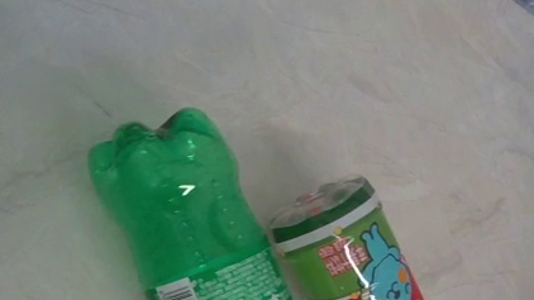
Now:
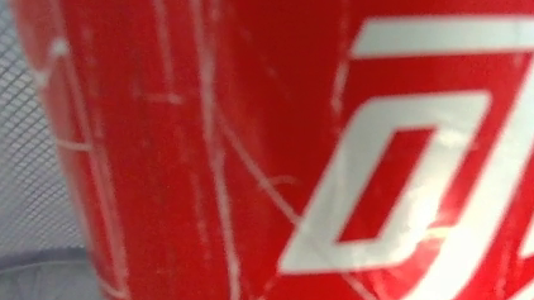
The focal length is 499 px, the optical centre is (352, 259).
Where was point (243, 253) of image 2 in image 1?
moved
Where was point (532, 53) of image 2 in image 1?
moved
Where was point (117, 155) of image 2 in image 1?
moved
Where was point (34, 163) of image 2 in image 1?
out of view
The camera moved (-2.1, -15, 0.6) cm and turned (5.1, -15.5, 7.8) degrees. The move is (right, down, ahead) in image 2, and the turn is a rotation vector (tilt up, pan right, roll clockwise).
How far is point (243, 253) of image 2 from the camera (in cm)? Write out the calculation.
In image 1: it moved, so can't triangulate
Depth ≈ 4.6 cm
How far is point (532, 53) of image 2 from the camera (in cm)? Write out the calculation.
In image 1: it moved, so can't triangulate
Depth ≈ 4.5 cm
